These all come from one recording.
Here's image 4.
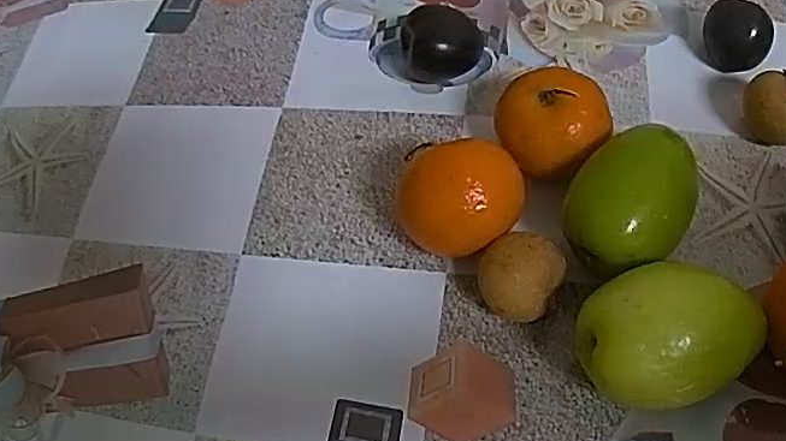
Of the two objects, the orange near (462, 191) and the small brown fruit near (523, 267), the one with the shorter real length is the small brown fruit.
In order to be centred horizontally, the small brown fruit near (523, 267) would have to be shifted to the left.
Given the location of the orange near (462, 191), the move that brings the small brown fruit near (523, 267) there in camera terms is 0.6 inches left, 0.8 inches up and 0.2 inches forward.
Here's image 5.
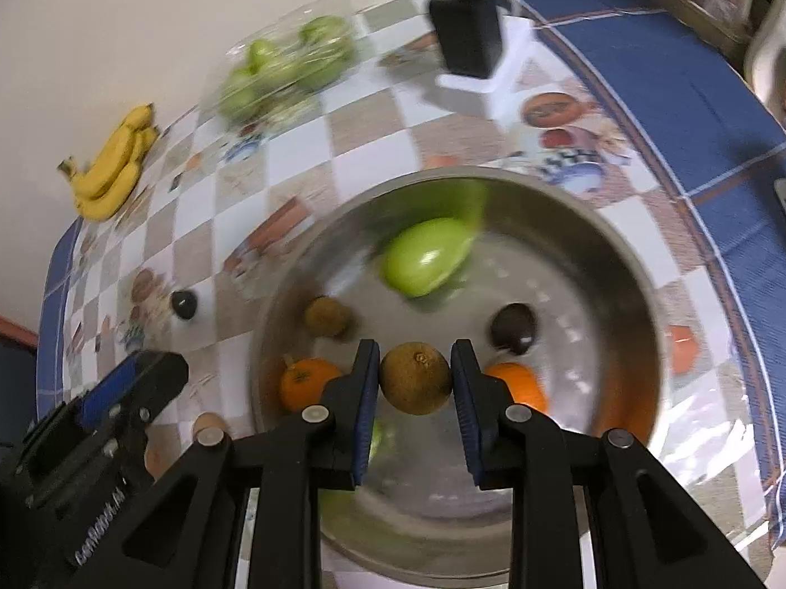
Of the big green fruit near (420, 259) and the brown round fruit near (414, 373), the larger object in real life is the big green fruit.
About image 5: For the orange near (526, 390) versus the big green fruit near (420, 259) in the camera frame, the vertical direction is down.
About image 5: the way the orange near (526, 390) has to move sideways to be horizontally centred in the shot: left.
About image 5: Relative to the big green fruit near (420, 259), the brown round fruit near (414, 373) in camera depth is closer.
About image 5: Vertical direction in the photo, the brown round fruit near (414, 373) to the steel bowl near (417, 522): down.
